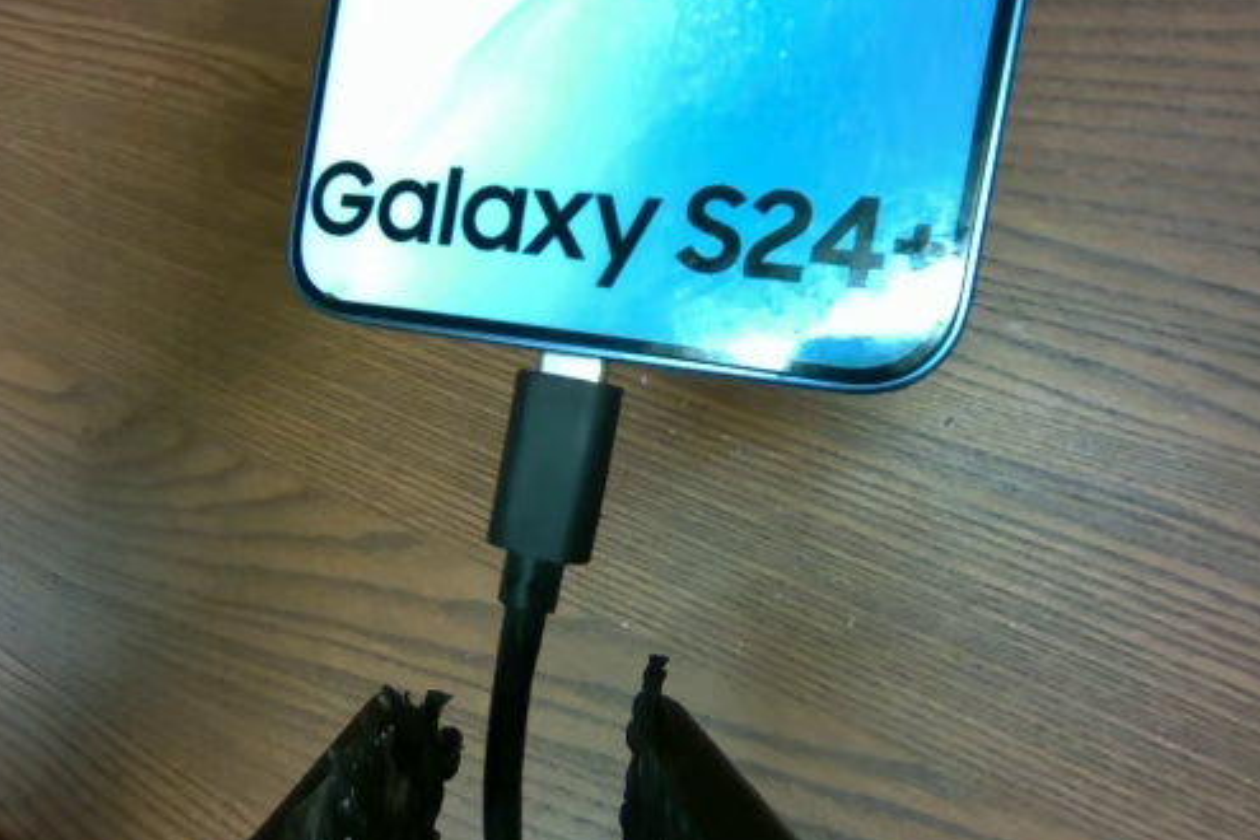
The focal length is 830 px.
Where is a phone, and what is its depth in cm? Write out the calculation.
Location: (642, 171)
Edge pixels: (314, 102), (988, 194)
Apparent span = √((988 - 314)² + (194 - 102)²) = 680 px
True span ≈ 7.4 cm
Distance = focal length × true span / apparent span = 830 × 7.4 / 680 = 9.0 cm
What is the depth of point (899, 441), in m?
0.248
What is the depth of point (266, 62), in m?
0.353
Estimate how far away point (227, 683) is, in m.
0.318
